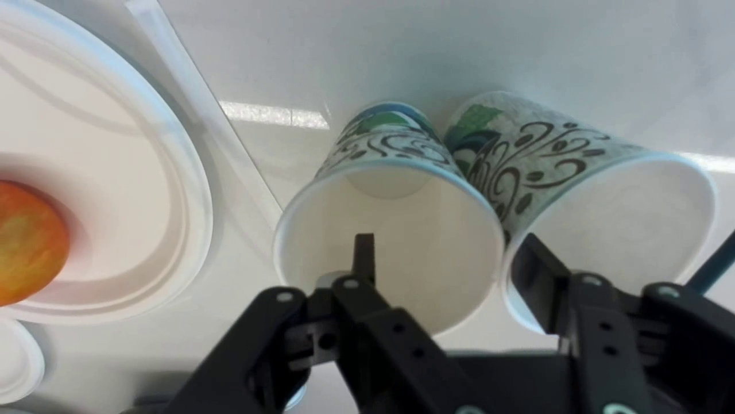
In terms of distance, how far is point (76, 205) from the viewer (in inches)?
10.60

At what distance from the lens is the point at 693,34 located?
22.7 centimetres

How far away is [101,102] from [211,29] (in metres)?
0.077

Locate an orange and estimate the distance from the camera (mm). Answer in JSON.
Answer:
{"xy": [28, 244], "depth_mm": 240}

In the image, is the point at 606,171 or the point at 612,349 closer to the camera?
the point at 612,349

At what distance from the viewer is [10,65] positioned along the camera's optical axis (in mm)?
223

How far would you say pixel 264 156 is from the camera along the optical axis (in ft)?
0.844

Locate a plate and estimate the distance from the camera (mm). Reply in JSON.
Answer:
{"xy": [197, 221], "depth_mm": 265}

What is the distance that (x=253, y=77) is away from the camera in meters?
0.232

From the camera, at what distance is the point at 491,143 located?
19.7 cm

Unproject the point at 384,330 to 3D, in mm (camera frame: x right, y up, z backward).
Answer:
(3, -27, -94)

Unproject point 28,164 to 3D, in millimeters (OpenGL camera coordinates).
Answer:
(-206, 28, -254)

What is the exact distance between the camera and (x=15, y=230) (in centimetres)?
23.5

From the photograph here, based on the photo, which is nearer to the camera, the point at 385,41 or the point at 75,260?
the point at 385,41

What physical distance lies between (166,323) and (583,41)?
34.4 centimetres

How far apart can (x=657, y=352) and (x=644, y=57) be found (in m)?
0.185

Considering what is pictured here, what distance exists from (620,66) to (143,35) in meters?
0.258

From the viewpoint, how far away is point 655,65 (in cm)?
23.5

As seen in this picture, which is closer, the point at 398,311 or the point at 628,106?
the point at 398,311
